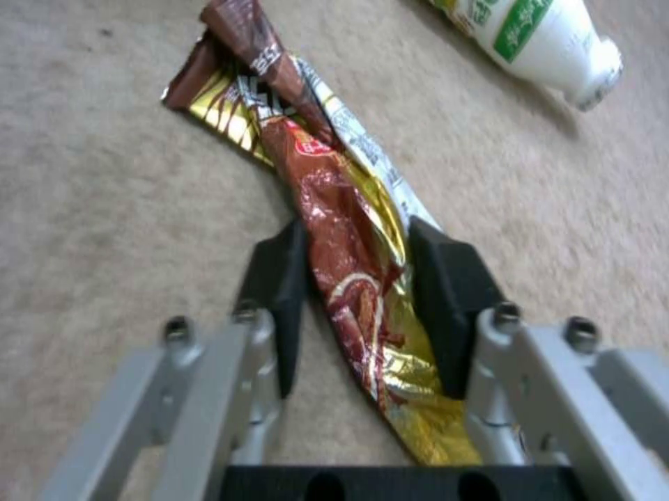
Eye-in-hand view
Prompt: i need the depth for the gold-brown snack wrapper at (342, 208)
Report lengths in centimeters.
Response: That's 13.3 cm.

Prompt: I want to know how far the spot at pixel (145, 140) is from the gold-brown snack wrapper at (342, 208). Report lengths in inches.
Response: It's about 3.6 in.

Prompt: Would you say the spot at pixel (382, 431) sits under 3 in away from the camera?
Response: No

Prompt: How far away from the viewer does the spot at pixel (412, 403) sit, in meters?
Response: 0.121 m from the camera.

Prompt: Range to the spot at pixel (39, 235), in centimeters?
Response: 12.4 cm.

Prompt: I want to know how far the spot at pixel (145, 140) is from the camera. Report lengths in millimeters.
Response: The camera is 147 mm from the spot at pixel (145, 140).

